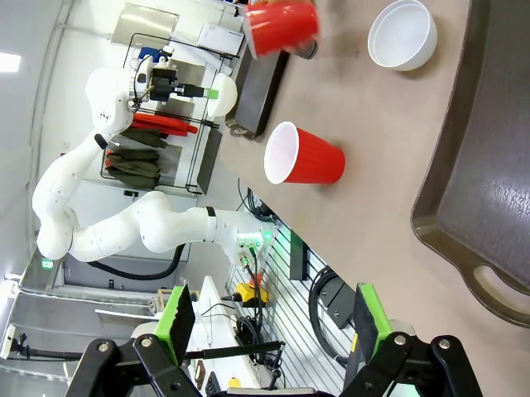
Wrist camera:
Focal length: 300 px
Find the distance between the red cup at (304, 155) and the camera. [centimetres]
The red cup at (304, 155) sits 42.4 centimetres from the camera.

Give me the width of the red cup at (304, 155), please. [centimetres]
The breadth of the red cup at (304, 155) is about 8.1 centimetres.

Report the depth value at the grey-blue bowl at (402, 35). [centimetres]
The z-distance from the camera to the grey-blue bowl at (402, 35) is 37.1 centimetres.

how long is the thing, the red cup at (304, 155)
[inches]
From one end to the other, the red cup at (304, 155) is roughly 5.1 inches.

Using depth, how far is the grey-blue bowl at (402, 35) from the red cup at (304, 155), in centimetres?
The direct distance between the grey-blue bowl at (402, 35) and the red cup at (304, 155) works out to 24.2 centimetres.

